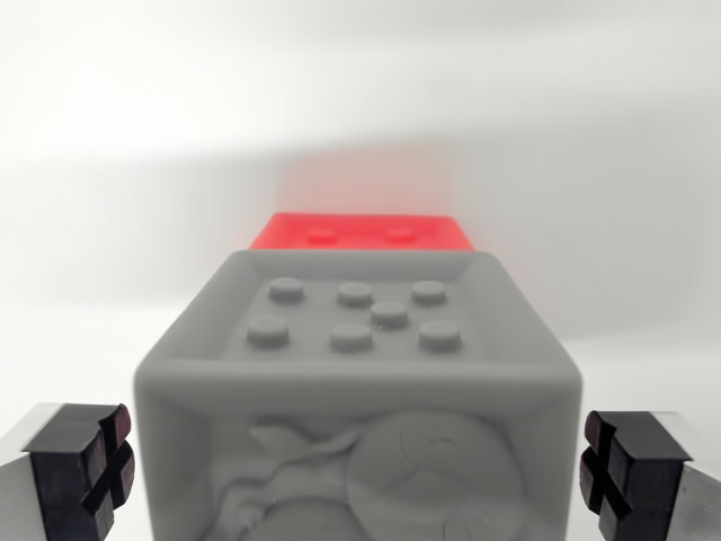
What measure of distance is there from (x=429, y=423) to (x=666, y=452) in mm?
45

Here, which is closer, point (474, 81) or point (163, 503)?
point (163, 503)

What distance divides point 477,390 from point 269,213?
4.44 inches

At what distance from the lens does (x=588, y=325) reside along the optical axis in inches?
7.09

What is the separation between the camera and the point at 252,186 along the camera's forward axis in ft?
0.553

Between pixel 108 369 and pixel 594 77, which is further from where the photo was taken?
pixel 108 369

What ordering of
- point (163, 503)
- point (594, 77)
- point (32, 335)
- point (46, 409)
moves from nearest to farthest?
point (163, 503) → point (46, 409) → point (594, 77) → point (32, 335)

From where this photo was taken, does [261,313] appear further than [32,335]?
No

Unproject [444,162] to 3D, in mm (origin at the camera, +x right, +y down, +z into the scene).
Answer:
(22, -32, 166)

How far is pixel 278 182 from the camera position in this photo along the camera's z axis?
16.8 cm

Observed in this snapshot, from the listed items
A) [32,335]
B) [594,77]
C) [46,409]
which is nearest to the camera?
[46,409]

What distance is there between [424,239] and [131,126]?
9.0cm

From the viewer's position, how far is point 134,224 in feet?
0.565

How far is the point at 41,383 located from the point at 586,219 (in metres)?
0.181

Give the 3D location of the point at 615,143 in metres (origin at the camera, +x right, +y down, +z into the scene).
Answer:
(0.070, -0.037, 0.164)

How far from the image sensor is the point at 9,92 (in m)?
0.161

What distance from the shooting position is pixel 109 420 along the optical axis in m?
0.102

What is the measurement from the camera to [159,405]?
0.234 ft

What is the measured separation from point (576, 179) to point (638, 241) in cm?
2.7

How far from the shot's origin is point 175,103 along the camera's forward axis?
0.531ft

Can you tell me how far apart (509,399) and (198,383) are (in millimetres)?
39

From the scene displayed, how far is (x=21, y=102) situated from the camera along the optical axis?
16.2 centimetres

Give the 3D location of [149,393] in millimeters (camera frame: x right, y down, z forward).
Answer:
(-27, 15, 71)
